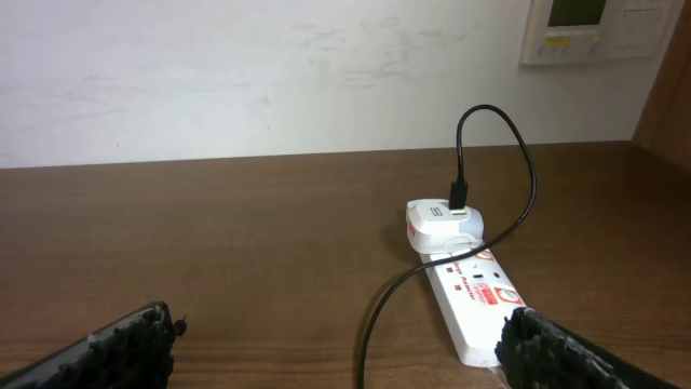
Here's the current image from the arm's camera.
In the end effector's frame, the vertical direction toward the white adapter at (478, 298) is down.
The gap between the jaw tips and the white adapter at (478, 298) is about 23.1 centimeters.
